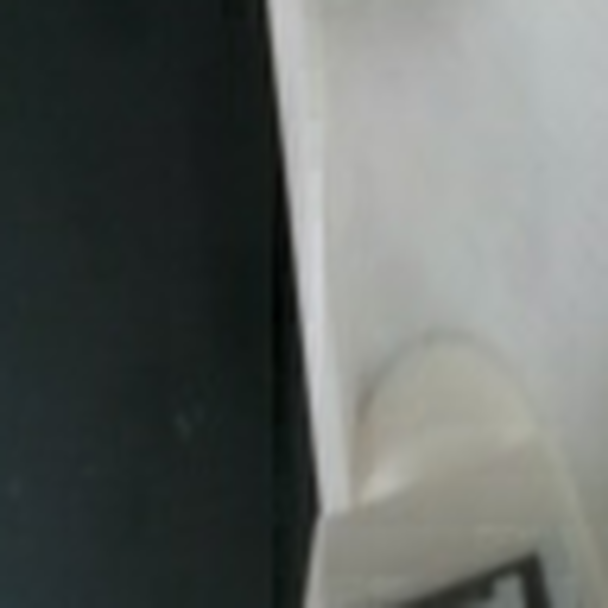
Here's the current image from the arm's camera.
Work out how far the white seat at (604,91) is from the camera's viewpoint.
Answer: 0.149 meters
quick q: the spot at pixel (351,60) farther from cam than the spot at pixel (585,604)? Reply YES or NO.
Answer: YES
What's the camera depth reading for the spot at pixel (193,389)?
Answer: 0.164 meters
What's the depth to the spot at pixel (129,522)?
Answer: 0.168 meters
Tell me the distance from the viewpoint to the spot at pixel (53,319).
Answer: 0.165 meters
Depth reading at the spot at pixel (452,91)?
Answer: 0.151 meters
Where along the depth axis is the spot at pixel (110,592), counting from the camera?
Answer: 0.171 meters
